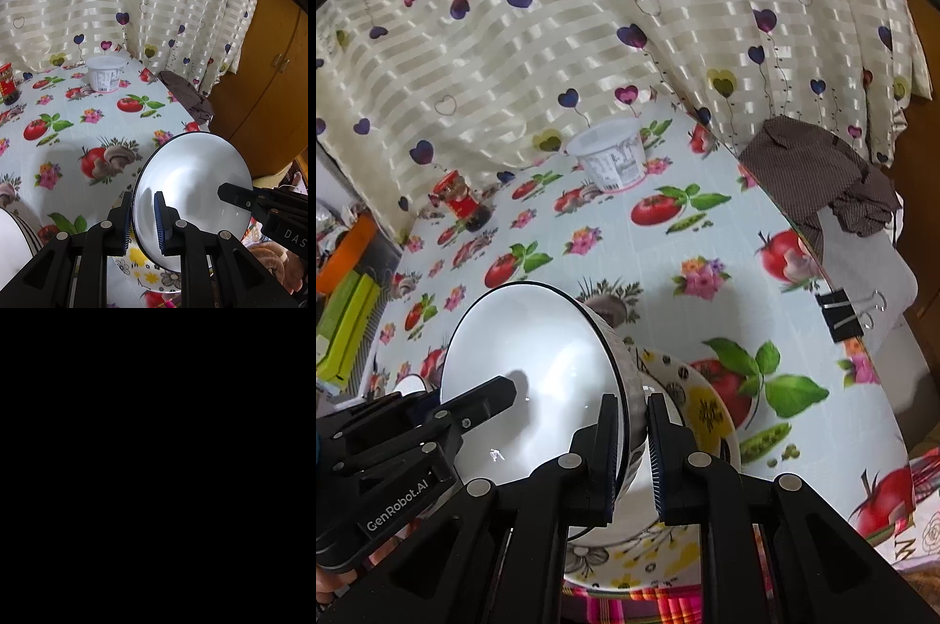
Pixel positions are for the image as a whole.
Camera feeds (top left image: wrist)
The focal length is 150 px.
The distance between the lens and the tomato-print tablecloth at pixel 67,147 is 24.9 centimeters.
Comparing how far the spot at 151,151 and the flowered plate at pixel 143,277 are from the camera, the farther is the spot at 151,151.
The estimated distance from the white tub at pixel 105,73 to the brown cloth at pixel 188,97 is 46.9 centimeters.
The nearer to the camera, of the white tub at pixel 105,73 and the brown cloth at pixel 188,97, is the white tub.
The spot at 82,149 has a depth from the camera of 25.6 centimeters.
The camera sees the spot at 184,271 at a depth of 4.8 centimeters.
